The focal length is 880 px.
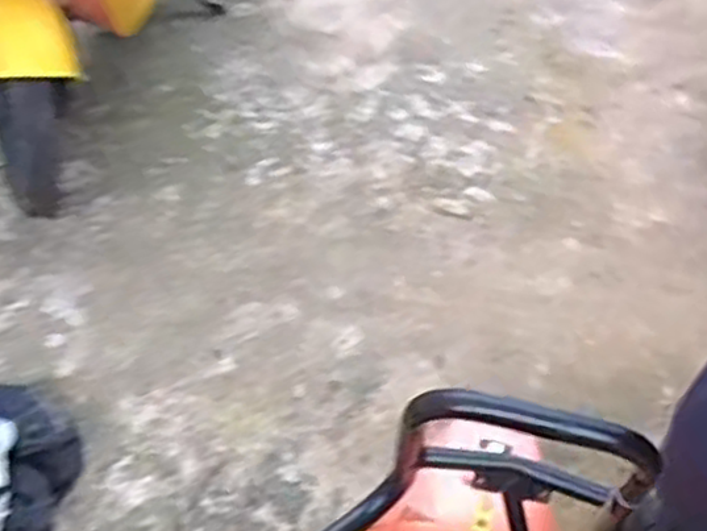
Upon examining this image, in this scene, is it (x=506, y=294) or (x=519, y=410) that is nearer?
(x=519, y=410)

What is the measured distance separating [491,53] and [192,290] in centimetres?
97.8

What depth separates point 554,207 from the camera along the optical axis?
181.8cm

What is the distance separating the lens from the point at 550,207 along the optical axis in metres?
1.822

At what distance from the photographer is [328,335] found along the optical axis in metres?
1.664

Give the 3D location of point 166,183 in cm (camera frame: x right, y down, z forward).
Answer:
(-39.0, -17.3, 203.8)

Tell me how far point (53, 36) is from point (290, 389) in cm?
84.9

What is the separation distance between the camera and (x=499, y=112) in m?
2.065

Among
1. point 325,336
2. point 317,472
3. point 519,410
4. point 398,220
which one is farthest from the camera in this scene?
point 398,220

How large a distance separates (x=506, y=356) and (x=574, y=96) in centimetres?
78.1

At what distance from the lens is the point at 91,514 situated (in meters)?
1.468

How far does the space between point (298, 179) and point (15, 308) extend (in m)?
0.608

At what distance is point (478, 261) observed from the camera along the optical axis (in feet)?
5.650

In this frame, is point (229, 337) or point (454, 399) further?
point (229, 337)

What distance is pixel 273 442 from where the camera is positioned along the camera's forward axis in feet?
4.992

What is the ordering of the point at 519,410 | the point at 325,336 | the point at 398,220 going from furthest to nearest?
the point at 398,220 > the point at 325,336 > the point at 519,410

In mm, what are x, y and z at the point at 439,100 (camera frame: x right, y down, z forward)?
(213, -392, 2135)

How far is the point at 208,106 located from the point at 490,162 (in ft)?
2.272

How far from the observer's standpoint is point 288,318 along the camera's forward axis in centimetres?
170.5

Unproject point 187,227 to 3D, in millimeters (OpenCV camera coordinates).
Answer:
(-329, -75, 1927)

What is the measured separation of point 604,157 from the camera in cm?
190.6

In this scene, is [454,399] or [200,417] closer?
[454,399]

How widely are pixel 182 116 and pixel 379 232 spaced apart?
2.041 feet
